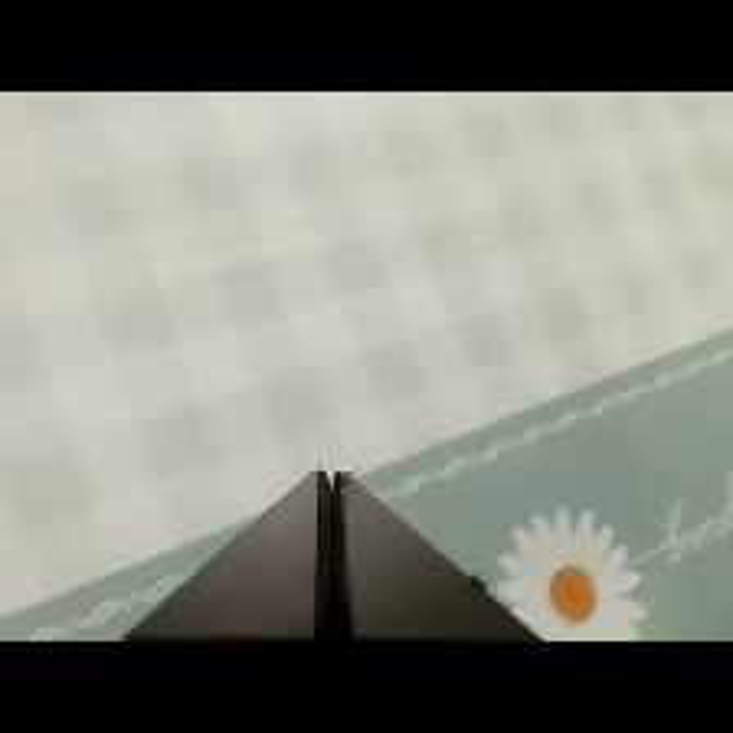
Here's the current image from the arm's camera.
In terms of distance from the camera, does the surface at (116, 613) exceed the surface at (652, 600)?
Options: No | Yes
No
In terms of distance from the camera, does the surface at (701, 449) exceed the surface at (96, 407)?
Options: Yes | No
Yes
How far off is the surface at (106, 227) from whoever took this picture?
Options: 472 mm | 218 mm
472 mm
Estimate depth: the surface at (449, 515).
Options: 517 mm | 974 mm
517 mm
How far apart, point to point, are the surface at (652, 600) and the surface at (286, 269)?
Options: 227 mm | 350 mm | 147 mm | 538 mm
350 mm
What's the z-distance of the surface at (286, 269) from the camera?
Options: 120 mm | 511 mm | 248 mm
511 mm
